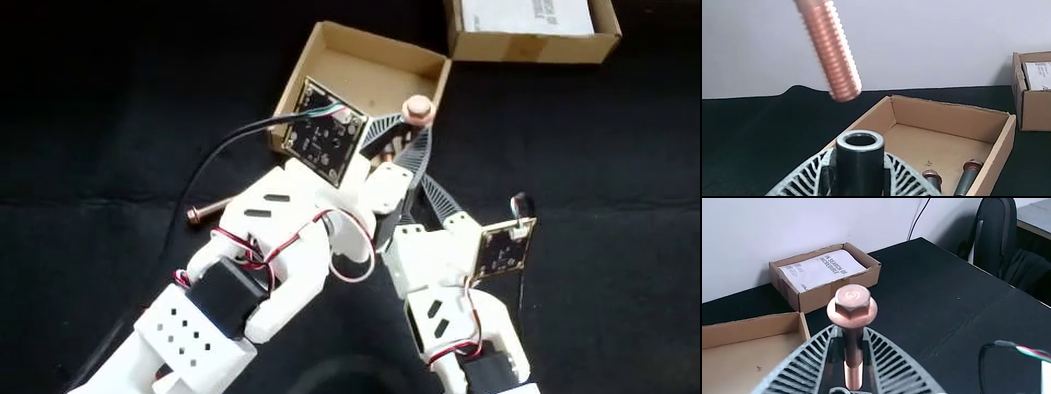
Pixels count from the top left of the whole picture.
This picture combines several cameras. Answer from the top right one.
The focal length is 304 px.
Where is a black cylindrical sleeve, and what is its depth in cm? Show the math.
Location: (860, 188)
Endpoints: (836, 180), (884, 180)
Size in pixels = 884 − 836 = 48 px
True size ≈ 2.0 cm
Distance = focal length × true size ÷ size in pixels = 304 × 2.0 ÷ 48 = 12.7 cm
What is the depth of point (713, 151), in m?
0.446
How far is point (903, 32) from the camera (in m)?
0.452
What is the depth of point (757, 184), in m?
0.355
